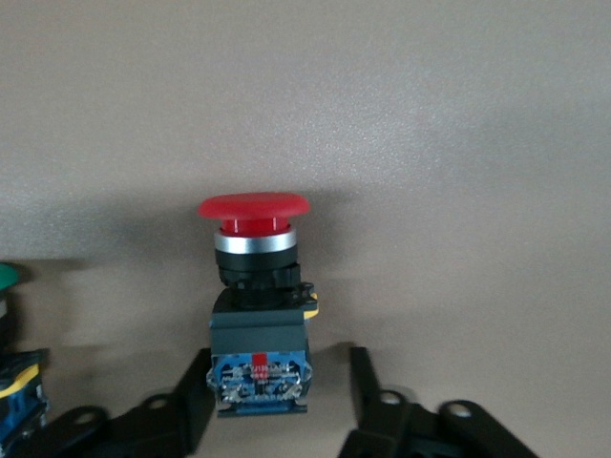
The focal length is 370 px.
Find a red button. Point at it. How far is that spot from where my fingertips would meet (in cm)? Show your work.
Where the fingertips would meet: pixel (283, 364), depth ~ 16.4 cm
Red button: pixel (251, 214), depth ~ 12.9 cm
Ahead = object depth - fingertip depth = 12.9 - 16.4 = -3.5 cm
Right of the fingertips ~ -0.9 cm
Down from the fingertips ~ -6.5 cm
Distance = sqrt(ahead**2 + right**2 + down**2) = sqrt((-3.5)**2 + (-0.9)**2 + (-6.5)**2) = 7.4 cm
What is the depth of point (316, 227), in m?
0.156
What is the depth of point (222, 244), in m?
0.132
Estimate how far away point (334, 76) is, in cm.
14.8
